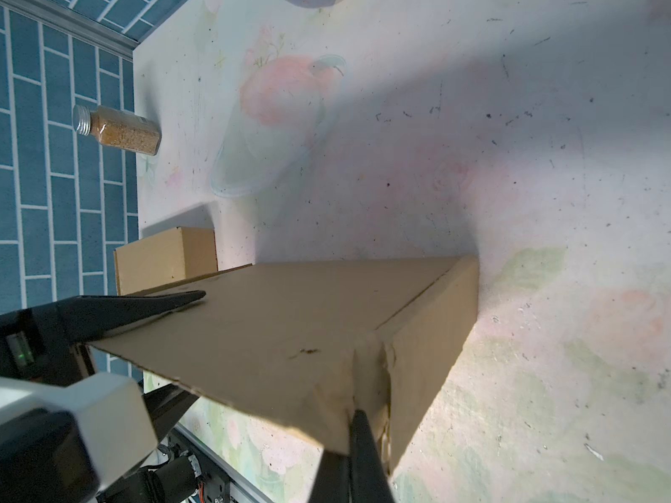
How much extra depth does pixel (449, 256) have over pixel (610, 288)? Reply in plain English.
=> The depth gap between pixel (610, 288) and the farther pixel (449, 256) is 6.2 centimeters.
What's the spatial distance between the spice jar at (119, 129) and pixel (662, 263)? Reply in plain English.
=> From the spice jar at (119, 129) to pixel (662, 263) it is 70.7 centimeters.
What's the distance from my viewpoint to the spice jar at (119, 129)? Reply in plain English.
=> The depth of the spice jar at (119, 129) is 52.2 centimeters.
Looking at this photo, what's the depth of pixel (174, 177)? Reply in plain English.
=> The scene depth at pixel (174, 177) is 54.7 centimeters.
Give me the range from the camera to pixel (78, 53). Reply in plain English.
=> Pixel (78, 53) is at a depth of 62.7 centimeters.
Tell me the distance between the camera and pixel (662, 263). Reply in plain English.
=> The z-distance from the camera to pixel (662, 263) is 16.5 centimeters.
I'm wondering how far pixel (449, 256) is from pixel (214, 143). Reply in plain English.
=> Pixel (449, 256) lies at a distance from pixel (214, 143) of about 39.7 centimeters.
